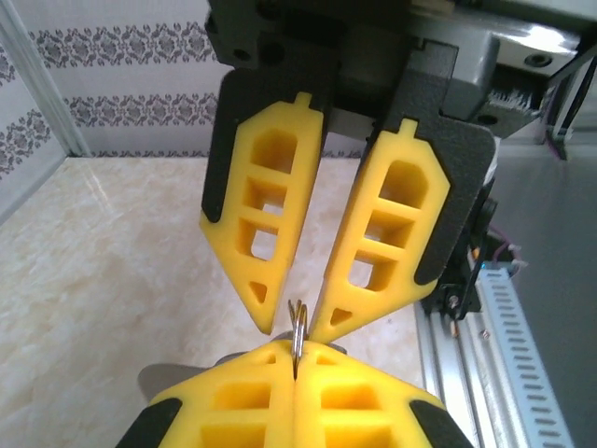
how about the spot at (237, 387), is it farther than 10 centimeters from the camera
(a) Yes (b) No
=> (b) No
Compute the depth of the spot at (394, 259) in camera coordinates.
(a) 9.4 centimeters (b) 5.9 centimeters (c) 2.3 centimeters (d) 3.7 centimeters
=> (a) 9.4 centimeters
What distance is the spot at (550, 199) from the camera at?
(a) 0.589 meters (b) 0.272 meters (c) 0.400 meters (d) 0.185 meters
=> (a) 0.589 meters
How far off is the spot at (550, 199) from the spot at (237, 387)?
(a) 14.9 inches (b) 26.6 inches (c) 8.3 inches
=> (b) 26.6 inches
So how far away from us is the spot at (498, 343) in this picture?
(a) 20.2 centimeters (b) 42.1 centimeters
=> (b) 42.1 centimeters
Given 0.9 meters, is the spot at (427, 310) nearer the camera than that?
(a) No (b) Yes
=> (b) Yes
